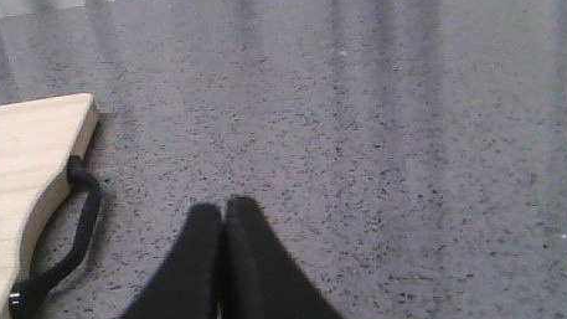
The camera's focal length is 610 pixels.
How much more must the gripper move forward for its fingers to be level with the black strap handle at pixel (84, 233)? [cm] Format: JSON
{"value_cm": 13.2}
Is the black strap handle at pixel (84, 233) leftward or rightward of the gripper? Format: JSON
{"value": "left"}
